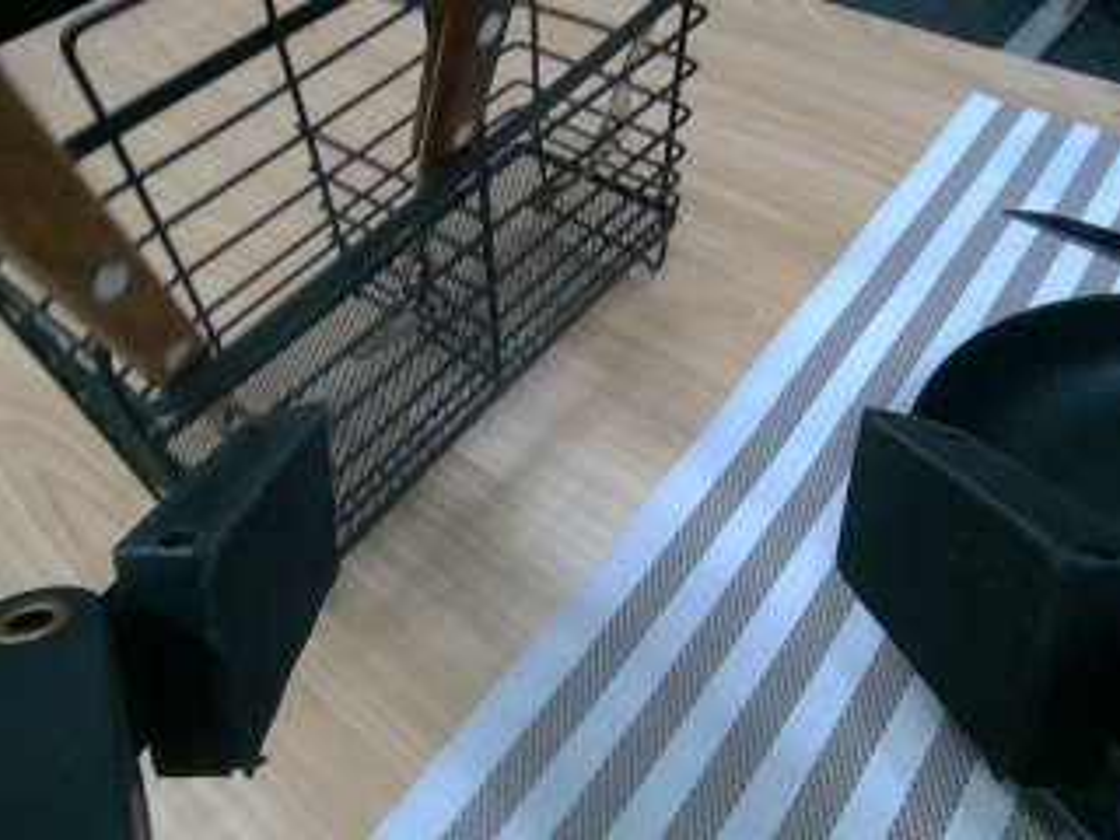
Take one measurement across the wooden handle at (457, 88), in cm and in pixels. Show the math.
True size ~ 1.5 cm
Edges: (420, 81), (489, 95)
Size in the image = sqrt((489 - 420)**2 + (95 - 81)**2) = 70 px
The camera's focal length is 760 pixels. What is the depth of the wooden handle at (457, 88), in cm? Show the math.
Depth = focal length * true size / size in the image = 760 * 1.5 / 70 = 16.3 cm
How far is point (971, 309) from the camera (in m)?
0.302
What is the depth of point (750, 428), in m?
0.275
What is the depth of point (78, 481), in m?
0.279
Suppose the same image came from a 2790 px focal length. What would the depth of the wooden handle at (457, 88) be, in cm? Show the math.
Depth = focal length * true size / size in the image = 2790 * 1.5 / 70 = 59.8 cm
